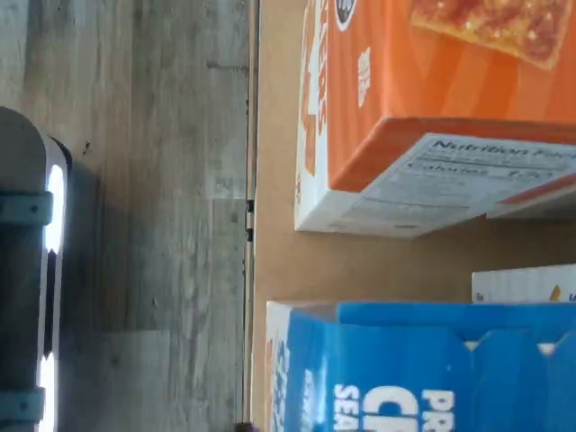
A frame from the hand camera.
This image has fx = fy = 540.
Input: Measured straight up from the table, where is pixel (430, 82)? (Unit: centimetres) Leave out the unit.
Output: 21
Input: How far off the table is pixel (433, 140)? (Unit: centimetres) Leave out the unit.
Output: 20
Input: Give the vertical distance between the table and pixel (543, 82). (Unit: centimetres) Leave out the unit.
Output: 21
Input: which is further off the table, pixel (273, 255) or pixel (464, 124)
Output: pixel (464, 124)
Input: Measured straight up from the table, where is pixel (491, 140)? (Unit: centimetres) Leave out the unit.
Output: 20
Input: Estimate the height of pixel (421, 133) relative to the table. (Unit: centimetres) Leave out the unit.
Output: 20
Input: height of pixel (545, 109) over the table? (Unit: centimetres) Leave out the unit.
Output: 21
